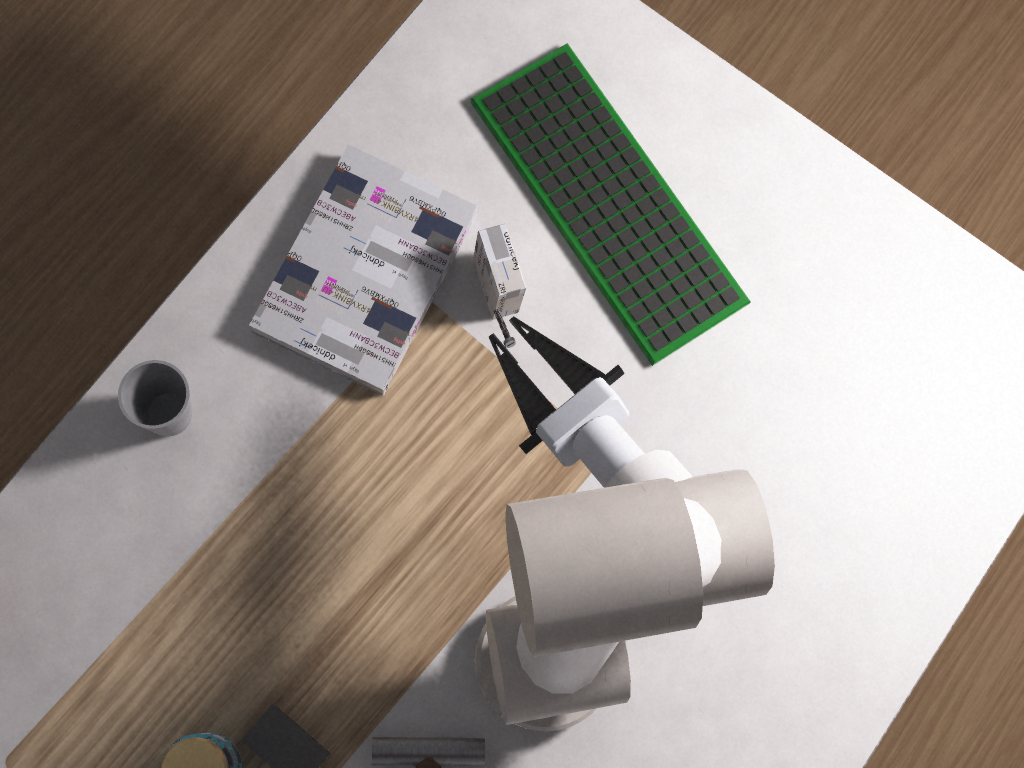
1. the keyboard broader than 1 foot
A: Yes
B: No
B
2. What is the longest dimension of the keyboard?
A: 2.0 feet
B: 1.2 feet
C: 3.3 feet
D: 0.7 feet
B
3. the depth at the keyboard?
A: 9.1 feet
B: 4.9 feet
B
